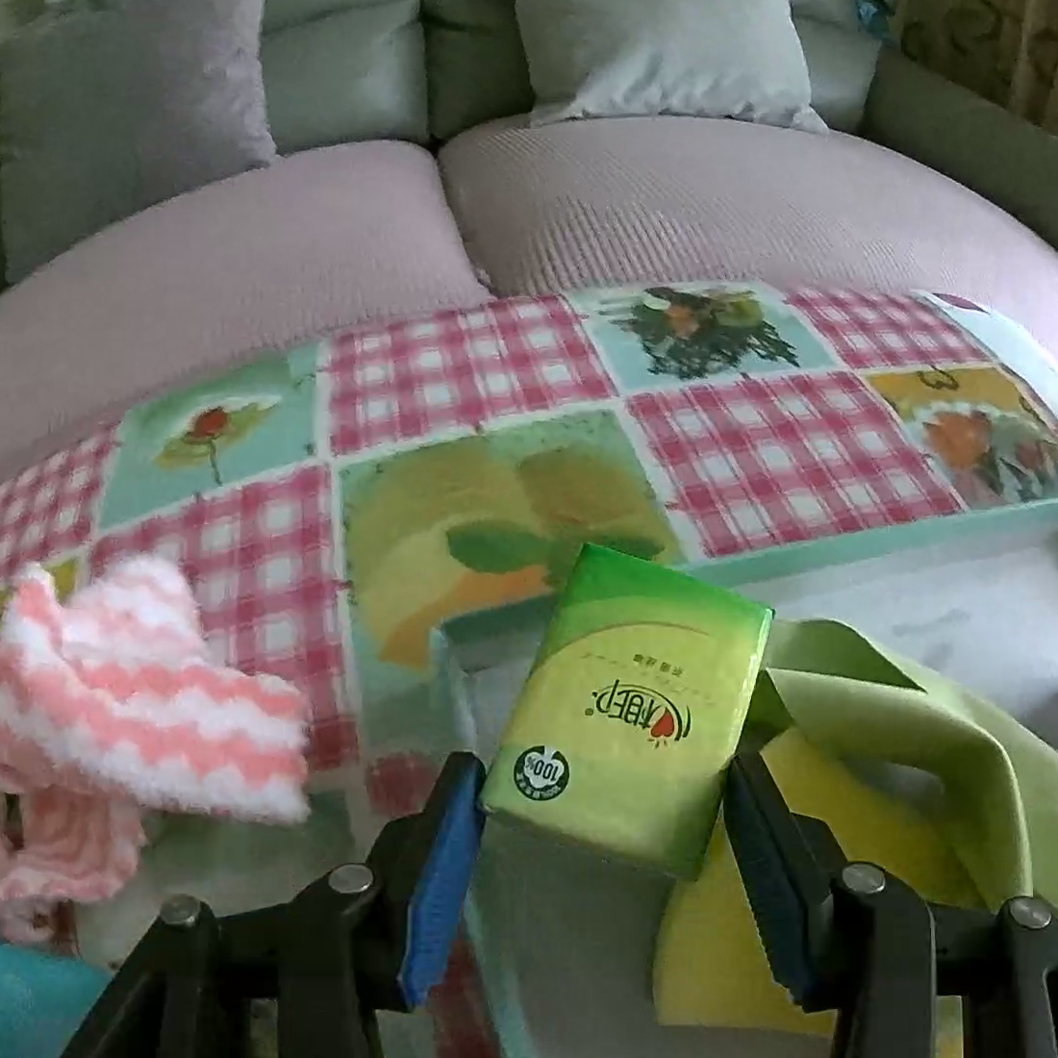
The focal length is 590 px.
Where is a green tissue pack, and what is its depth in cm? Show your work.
Pixel: (620, 738)
Edges: (585, 845), (677, 572)
Size in the image = sqrt((677 - 585)**2 + (845 - 572)**2) = 288 px
Actual size ~ 6.1 cm
Depth = focal length * actual size / size in the image = 590 * 6.1 / 288 = 12.5 cm
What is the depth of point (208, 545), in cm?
18.9
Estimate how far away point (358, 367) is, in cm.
23.8
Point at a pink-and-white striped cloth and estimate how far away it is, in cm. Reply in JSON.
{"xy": [97, 708], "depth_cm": 9.6}
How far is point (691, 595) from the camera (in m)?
0.127
